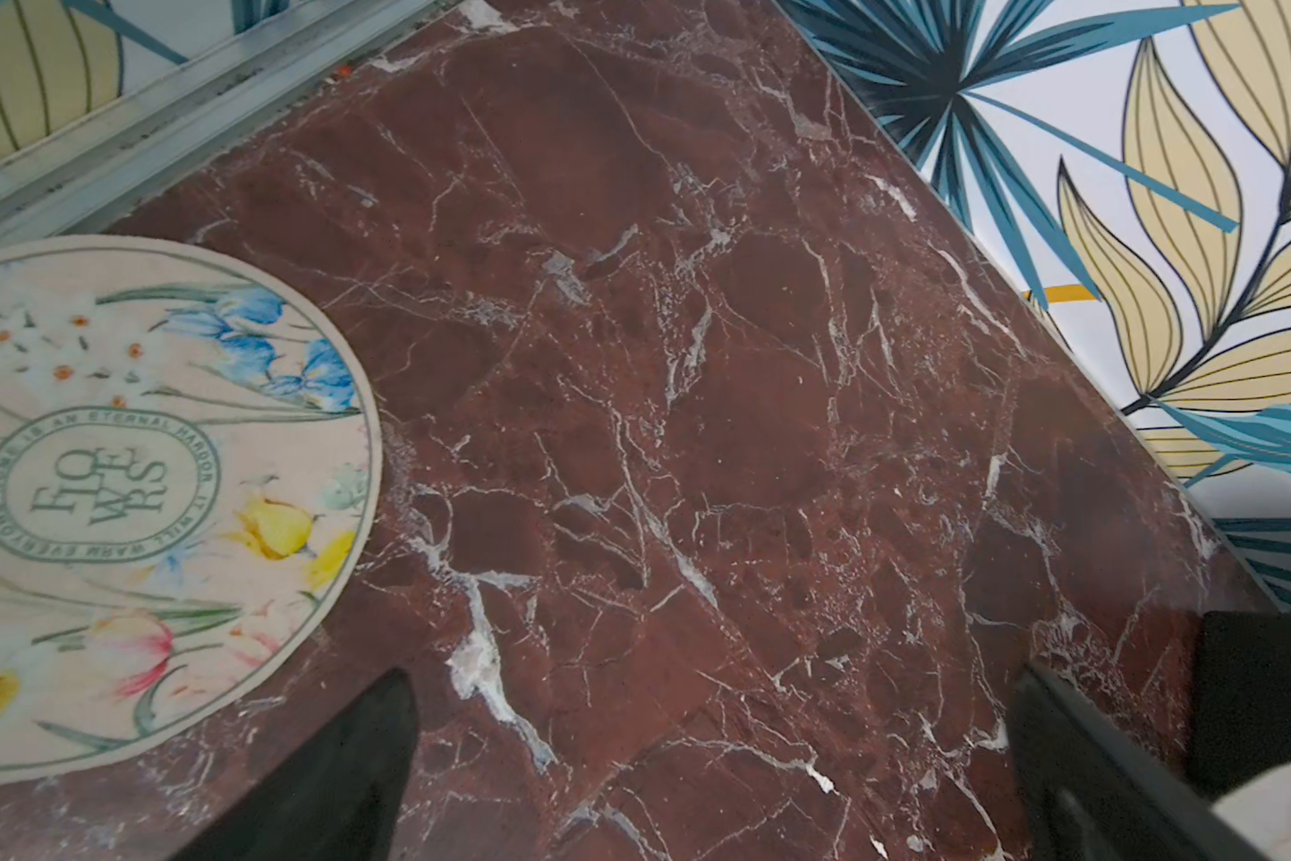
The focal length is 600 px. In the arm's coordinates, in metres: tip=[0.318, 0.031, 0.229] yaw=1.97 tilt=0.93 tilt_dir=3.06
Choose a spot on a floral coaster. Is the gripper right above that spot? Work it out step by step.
Floral coaster: at (85, 485)
Spot straight below the gripper: (456, 611)
Error right in the image ≈ -0.131 m
Error up in the image ≈ 0.044 m
Image right, in the arm's axes = (cos(yaw), sin(yaw)) = (cos(1.97), sin(1.97)) = (-0.389, 0.921)
Image up, in the arm's axes = (-sin(yaw), cos(yaw)) = (-0.921, -0.389)
Move = error right × image right + error up × image up = -0.131 × (-0.389, 0.921) + 0.044 × (-0.921, -0.389) = (0.010, -0.138) m
New position = tip + move = (0.318, 0.031) + (0.010, -0.138) = (0.328, -0.107) m
Distance to move = √(0.010² + (-0.138)²) = 0.138 m
Lined up (within 0.02 m)? 0.138 ≥ 0.02, so no
